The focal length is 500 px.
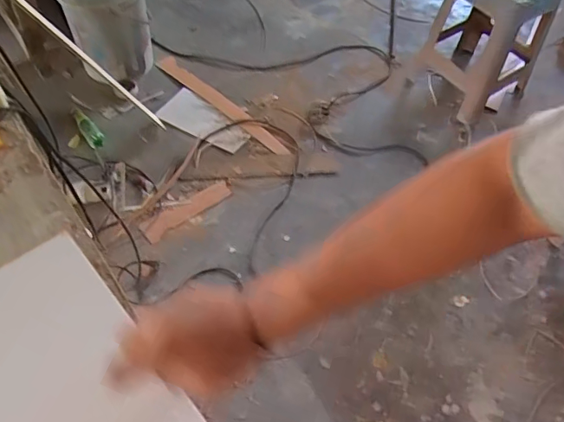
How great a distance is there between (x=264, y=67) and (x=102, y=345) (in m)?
1.75

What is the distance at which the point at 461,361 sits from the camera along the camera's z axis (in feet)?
4.44

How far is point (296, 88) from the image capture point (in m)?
1.93

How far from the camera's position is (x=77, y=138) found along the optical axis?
1.81m

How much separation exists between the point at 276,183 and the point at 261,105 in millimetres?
383

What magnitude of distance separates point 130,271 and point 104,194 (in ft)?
0.92

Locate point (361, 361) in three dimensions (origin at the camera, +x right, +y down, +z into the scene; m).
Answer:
(0.211, 0.399, 1.321)

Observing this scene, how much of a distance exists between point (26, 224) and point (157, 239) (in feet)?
3.17

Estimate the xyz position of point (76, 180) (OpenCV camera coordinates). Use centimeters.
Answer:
(-68.3, -10.2, 165.8)

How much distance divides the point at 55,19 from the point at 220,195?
136.1cm

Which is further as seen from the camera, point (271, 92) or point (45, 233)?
point (271, 92)

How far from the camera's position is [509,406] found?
1.27 meters

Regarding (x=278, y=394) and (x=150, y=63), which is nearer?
(x=278, y=394)

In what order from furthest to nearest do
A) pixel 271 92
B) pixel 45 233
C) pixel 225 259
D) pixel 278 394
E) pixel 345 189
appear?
pixel 271 92 > pixel 345 189 > pixel 225 259 > pixel 278 394 > pixel 45 233

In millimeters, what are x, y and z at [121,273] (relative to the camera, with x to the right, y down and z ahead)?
(-463, 181, 1439)

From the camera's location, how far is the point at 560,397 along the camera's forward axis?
129.7 centimetres

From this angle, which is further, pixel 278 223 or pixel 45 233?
pixel 278 223

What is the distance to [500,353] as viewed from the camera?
137.9 centimetres

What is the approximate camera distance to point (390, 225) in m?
0.36

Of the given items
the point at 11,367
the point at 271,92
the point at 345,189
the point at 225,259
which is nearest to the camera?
the point at 11,367

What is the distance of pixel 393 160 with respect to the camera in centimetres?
176.6

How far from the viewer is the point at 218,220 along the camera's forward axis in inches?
62.27

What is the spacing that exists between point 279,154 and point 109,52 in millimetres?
754
